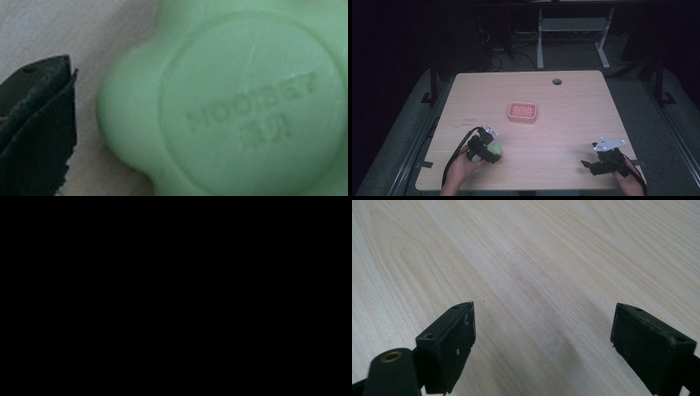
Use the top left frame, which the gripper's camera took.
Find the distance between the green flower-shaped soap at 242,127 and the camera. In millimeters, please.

Roughly 84 millimeters.

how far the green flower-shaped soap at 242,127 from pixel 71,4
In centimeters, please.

About 6.4 centimeters, straight-line.

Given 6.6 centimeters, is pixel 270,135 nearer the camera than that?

no

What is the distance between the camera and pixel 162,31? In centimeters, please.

Its depth is about 8.7 centimeters.

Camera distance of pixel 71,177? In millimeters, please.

Approximately 121 millimeters.

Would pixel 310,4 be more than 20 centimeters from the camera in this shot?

no

